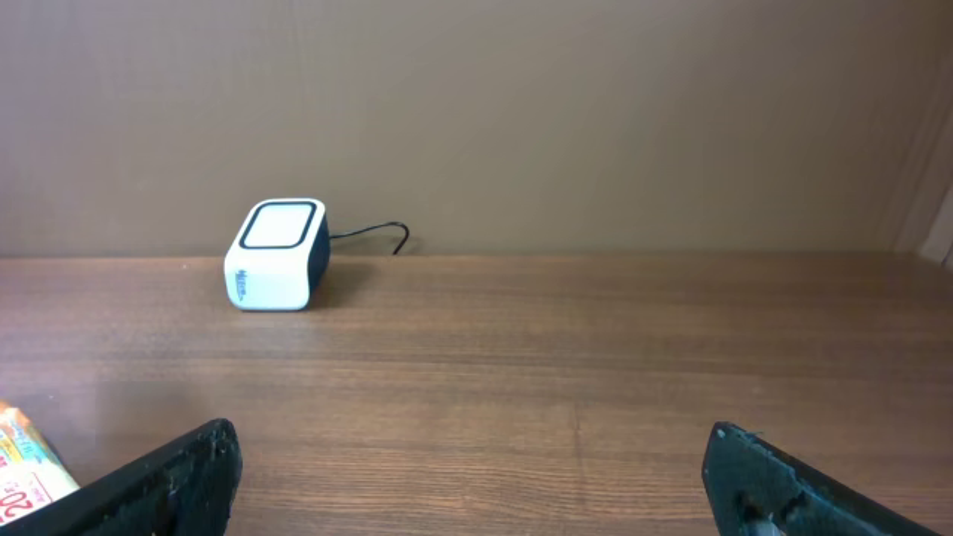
<question>How much does the wrist need to advance for the fingertips to be even with the yellow packet?
A: 134.6 cm B: 62.1 cm C: 13.2 cm D: 28.6 cm</question>
<answer>C</answer>
<question>Is the gripper more to the left than the yellow packet is?
A: No B: Yes</question>
<answer>A</answer>
<question>To point directly at the yellow packet, which way does the arm need to shift in the wrist camera view, upward or downward?
A: down B: up</question>
<answer>A</answer>
